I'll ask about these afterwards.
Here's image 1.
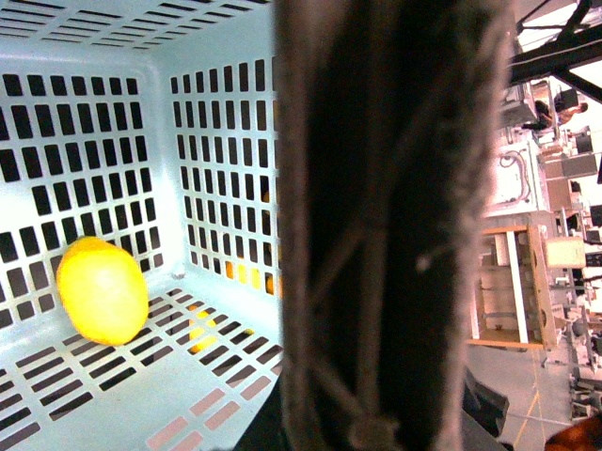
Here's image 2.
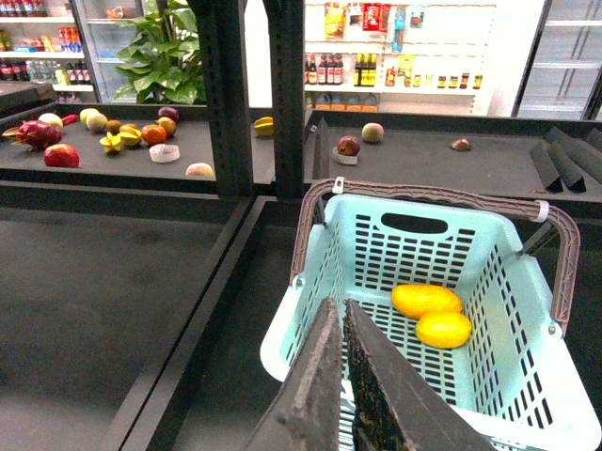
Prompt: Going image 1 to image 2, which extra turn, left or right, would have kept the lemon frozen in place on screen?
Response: right

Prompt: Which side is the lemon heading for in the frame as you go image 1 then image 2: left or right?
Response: right

